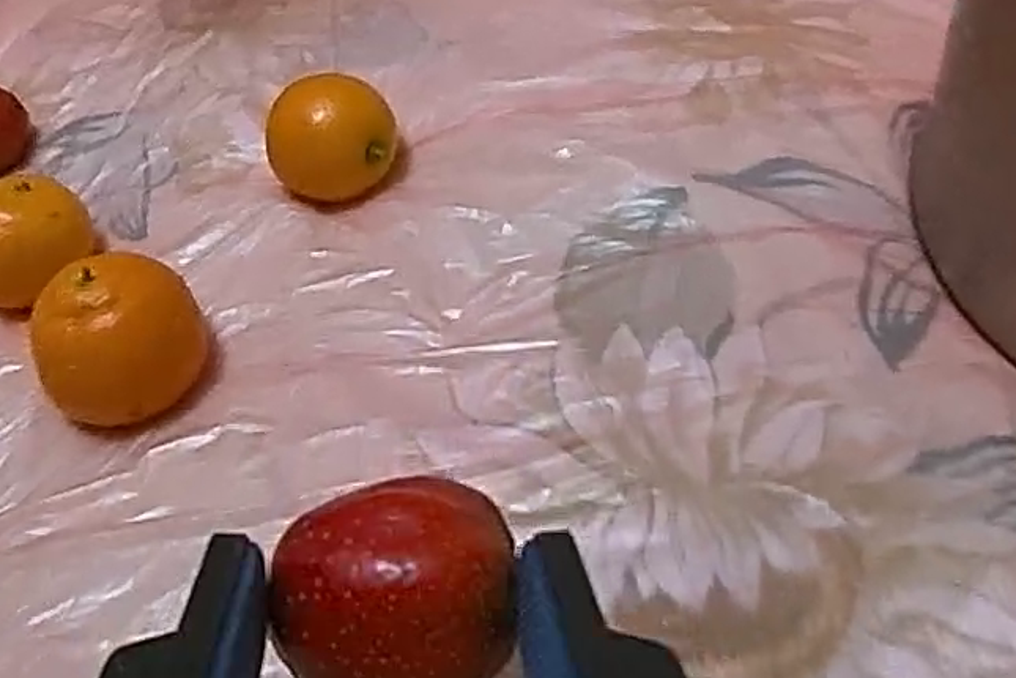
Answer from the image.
> Which piece, left or right, would the small orange located at (x=122, y=341) land in if the picture were sliced top to bottom at a point between the red round fruit located at (x=394, y=584) and the small orange located at (x=122, y=341)?
(A) right (B) left
(B) left
> If the camera's near clipping plane were pushed steadily outward, which of the small orange located at (x=122, y=341) or the red round fruit located at (x=394, y=584) would get clipped first?
(A) the red round fruit (B) the small orange
(A) the red round fruit
> Pulled directly away from the camera, would the small orange located at (x=122, y=341) lead the way ahead of the red round fruit located at (x=394, y=584)?
(A) yes (B) no
(A) yes
> Counting the red round fruit located at (x=394, y=584) and the small orange located at (x=122, y=341), how many lie further right in the image than the small orange located at (x=122, y=341): one or none?
(A) one (B) none
(A) one
